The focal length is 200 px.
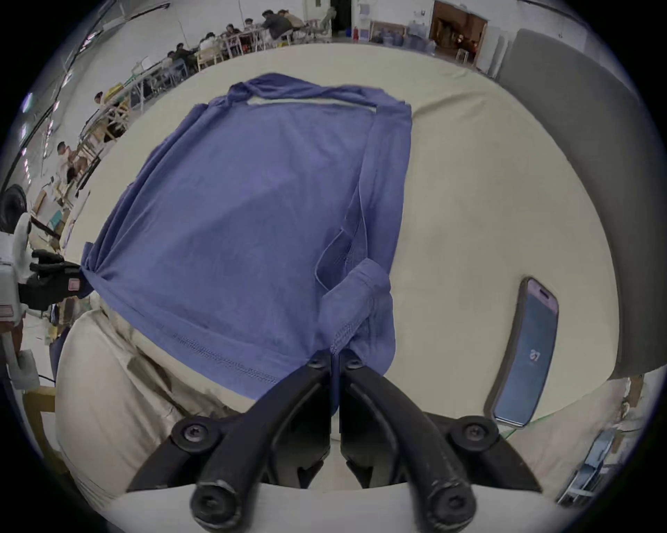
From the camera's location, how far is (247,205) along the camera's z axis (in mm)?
193

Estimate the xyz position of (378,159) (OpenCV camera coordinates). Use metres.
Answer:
(0.052, -0.124, 0.204)

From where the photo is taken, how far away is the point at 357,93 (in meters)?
0.279

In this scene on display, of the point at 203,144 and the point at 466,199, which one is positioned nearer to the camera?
the point at 466,199

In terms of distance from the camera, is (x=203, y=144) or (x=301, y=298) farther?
(x=203, y=144)

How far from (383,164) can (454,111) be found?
0.292m

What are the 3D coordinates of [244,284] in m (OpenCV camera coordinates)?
(-0.097, 0.019, 0.200)

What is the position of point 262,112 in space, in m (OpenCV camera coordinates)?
(-0.128, -0.280, 0.270)

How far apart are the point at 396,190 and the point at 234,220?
0.574 feet

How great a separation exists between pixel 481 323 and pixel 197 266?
0.328m

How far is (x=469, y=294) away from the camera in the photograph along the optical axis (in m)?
0.170

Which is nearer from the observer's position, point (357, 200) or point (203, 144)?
point (357, 200)

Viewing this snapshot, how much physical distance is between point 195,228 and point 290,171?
0.131 metres

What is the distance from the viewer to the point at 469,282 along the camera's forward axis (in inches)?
6.78

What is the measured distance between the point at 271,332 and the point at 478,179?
32.2 centimetres

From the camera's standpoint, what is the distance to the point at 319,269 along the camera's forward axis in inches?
7.75

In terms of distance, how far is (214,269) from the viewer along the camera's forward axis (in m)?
0.203

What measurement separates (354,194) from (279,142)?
0.465 ft

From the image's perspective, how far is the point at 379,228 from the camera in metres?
0.181

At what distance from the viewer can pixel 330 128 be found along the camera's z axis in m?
0.234

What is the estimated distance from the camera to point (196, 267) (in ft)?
0.669
